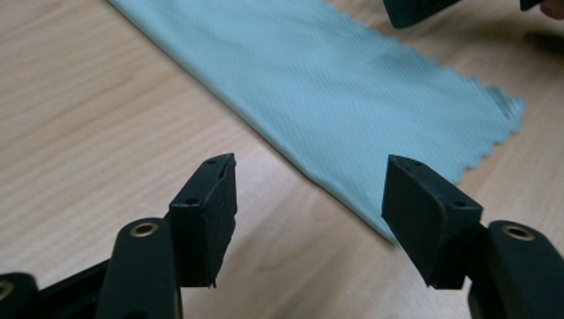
**Question:** Can you see the cloth? Return JSON.
**Answer:** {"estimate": true}

**Question:** camera to the spot at pixel (x=299, y=23) distance pls
Give it in millimeters. Return JSON.
**Answer:** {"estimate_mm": 201}

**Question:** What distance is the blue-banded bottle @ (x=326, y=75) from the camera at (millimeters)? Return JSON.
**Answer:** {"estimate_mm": null}

